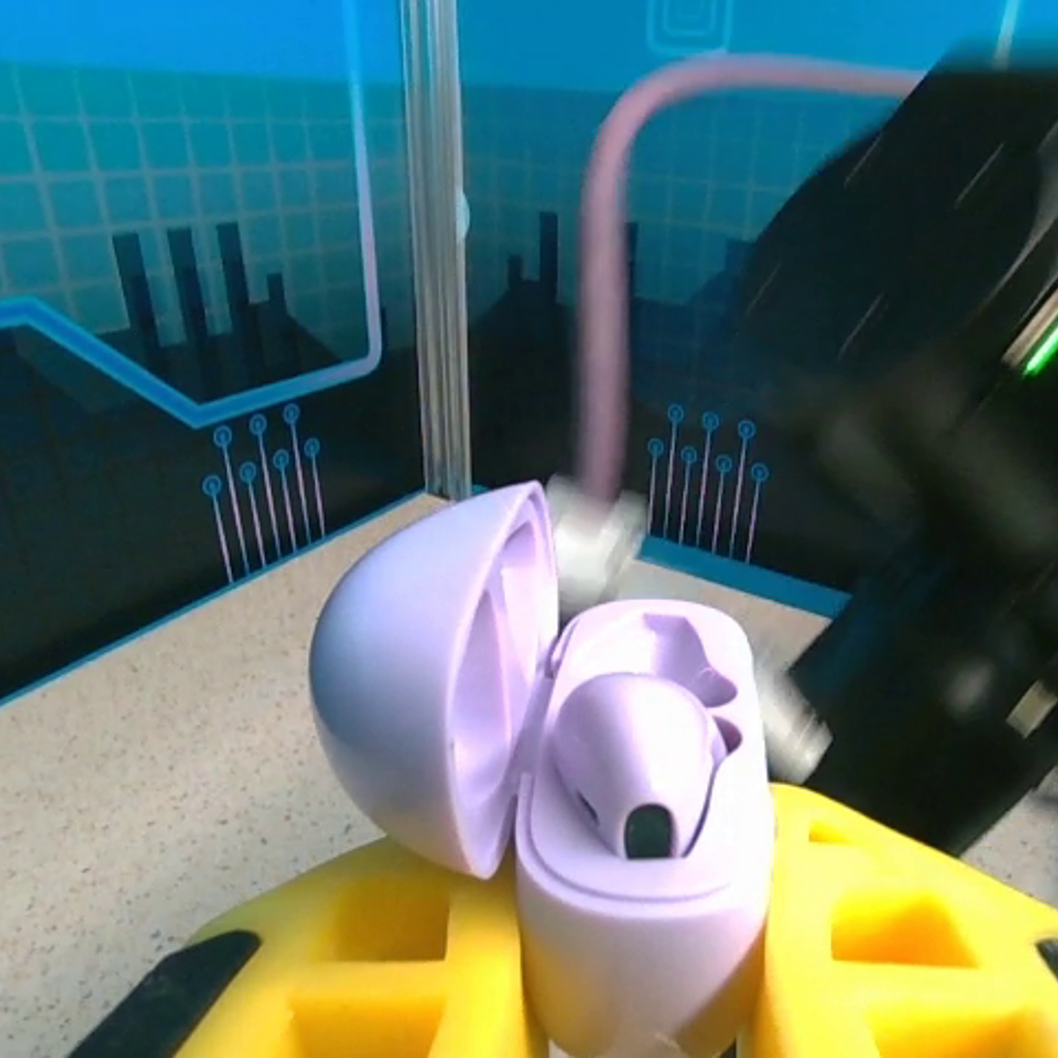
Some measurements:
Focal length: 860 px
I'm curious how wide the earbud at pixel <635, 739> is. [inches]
around 0.5 in
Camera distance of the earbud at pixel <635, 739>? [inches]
around 2.4 in
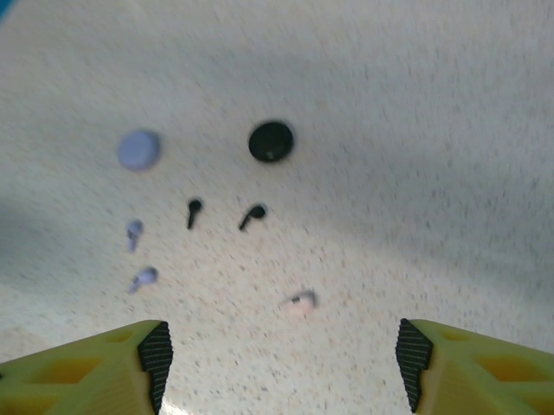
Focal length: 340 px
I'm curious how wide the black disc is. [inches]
around 1.8 in
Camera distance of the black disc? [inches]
around 14.0 in
